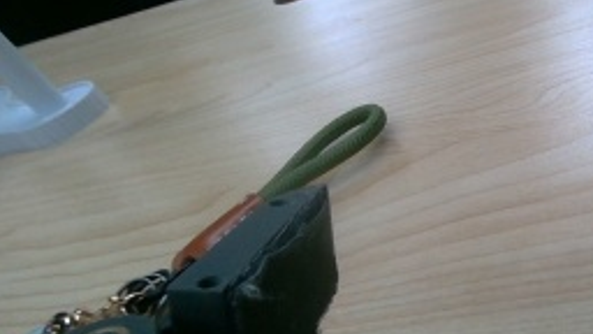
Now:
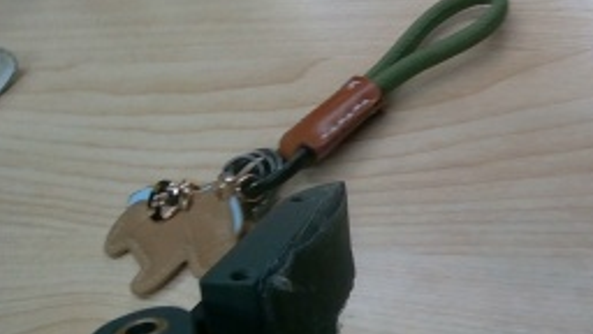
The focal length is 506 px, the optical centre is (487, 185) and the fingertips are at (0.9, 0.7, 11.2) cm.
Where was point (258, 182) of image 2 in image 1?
[143, 297]
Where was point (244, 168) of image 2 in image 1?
[135, 288]
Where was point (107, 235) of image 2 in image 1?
out of view
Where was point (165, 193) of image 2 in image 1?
[58, 325]
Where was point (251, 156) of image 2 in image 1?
[147, 279]
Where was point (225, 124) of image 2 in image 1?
[136, 257]
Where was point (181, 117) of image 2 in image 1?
[97, 257]
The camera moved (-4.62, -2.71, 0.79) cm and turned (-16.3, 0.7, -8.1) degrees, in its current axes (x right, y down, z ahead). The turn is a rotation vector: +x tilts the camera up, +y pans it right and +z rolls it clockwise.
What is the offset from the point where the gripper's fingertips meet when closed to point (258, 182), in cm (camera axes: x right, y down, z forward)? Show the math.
Match in image 1: (143, 297)
Lens distortion: small
With the camera's turn undone = (143, 297) rotated by (16.3, -0.7, 8.1) degrees = (135, 102)
Parallax in x = 135 - 258 = -123 px
Pixels from centre = 135 - 487 = -352 px
Depth = (focal length * move right - pixels from centre * move ahead) / parallax = (506 * (-4.62) - (-352) * 0.79) / (-123) = (-2337.72 - (-278.08)) / (-123) = -2059.64 / (-123) = 16.7 cm
Right of the camera = (x - centre x) * depth / focal length = (258 - 487) * 16.7 / 506 = -7.6 cm
Down from the camera = (y - centre y) * depth / focal length = (182 - 185) * 16.7 / 506 = -0.1 cm
From the fingertips = (right, down, depth) - fingertips = (-7.6, -0.1, 16.7) - (0.9, 0.7, 11.2) = (-8.5, -0.8, 5.5) cm
Would the fingertips close on that exact spot? no
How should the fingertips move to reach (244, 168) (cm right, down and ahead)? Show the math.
Match in image 1: (135, 288)
Lens distortion: small
With the camera's turn undone = (135, 288) rotated by (16.3, -0.7, 8.1) degrees = (126, 92)
Parallax in x = 126 - 244 = -118 px
Pixels from centre = 126 - 487 = -361 px
Depth = (focal length * move right - pixels from centre * move ahead) / parallax = (506 * (-4.62) - (-361) * 0.79) / (-118) = (-2337.72 - (-285.19)) / (-118) = -2052.53 / (-118) = 17.4 cm
Right of the camera = (x - centre x) * depth / focal length = (244 - 487) * 17.4 / 506 = -8.4 cm
Down from the camera = (y - centre y) * depth / focal length = (168 - 185) * 17.4 / 506 = -0.6 cm
From the fingertips = (right, down, depth) - fingertips = (-8.4, -0.6, 17.4) - (0.9, 0.7, 11.2) = (-9.3, -1.3, 6.2) cm
Would the fingertips close on that exact spot? no
